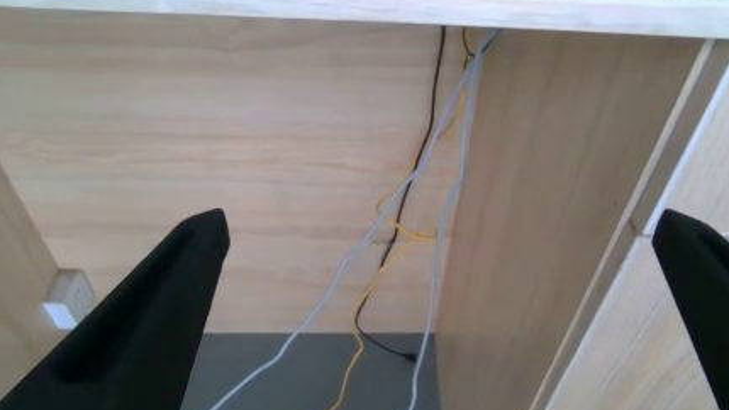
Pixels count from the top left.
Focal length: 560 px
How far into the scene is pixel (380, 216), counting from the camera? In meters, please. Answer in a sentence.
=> Along the camera's viewing axis, pixel (380, 216) is 0.936 m out.
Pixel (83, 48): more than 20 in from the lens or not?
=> Yes.
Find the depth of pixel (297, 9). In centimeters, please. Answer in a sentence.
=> The camera is separated from pixel (297, 9) by 27.0 cm.
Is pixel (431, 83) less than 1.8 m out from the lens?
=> Yes.
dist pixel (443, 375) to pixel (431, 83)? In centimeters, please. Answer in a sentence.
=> The real-world distance between pixel (443, 375) and pixel (431, 83) is approximately 55.6 cm.
